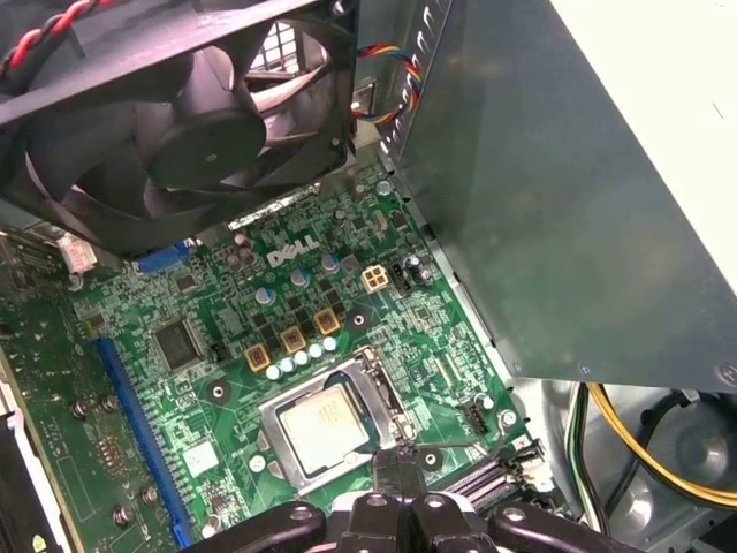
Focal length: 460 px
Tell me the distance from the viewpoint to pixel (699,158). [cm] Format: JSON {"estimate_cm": 9.8}
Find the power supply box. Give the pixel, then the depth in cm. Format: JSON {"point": [554, 183], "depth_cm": 13.2}
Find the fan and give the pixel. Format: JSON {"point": [184, 127]}
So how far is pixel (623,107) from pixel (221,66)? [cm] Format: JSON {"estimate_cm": 9.8}
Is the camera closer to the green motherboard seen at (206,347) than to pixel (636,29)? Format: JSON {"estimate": false}
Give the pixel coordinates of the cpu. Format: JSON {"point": [323, 430]}
